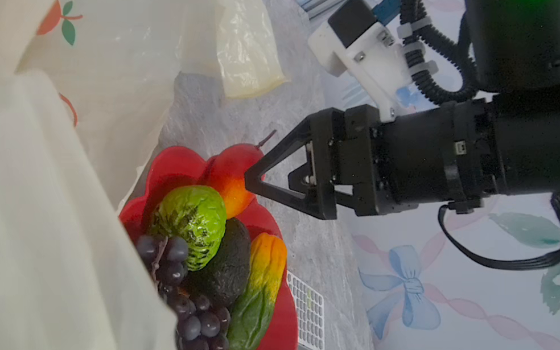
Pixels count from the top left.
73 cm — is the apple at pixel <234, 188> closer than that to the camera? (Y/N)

Y

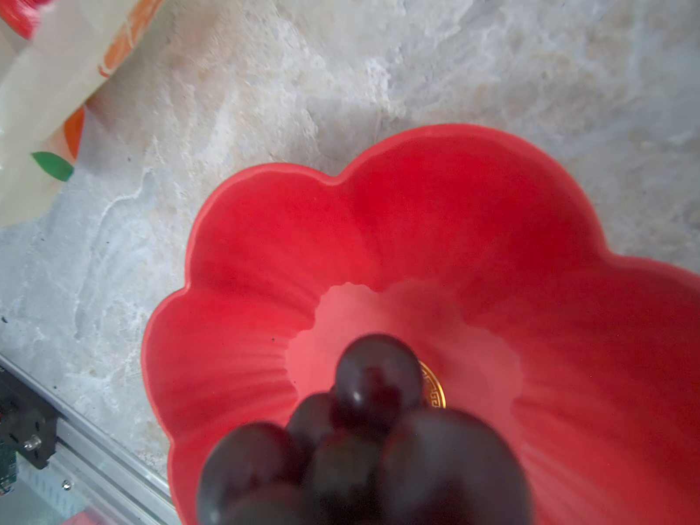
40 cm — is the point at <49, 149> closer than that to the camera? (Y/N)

Y

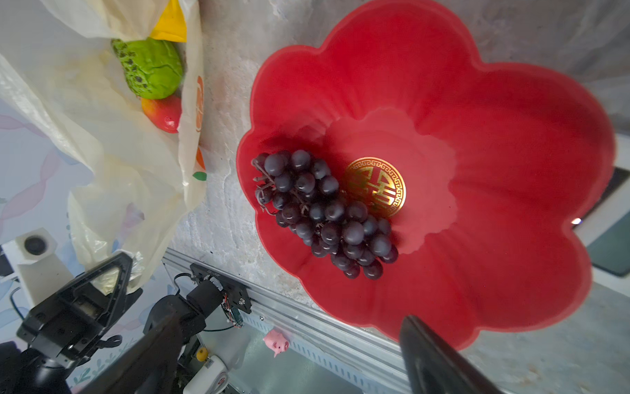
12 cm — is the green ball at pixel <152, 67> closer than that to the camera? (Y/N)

N

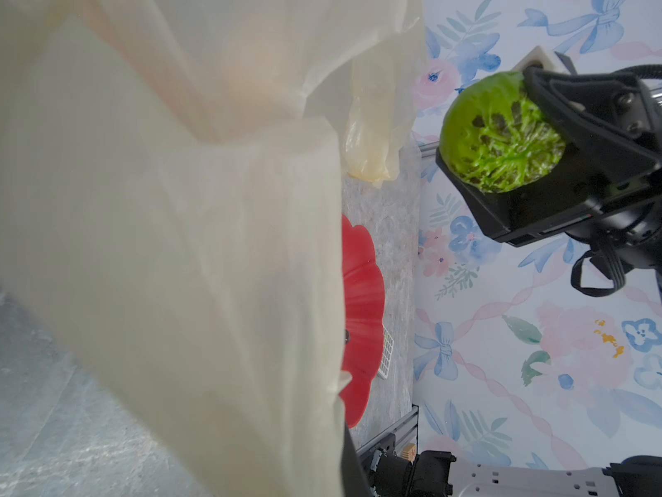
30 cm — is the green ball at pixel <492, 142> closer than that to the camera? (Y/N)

Y

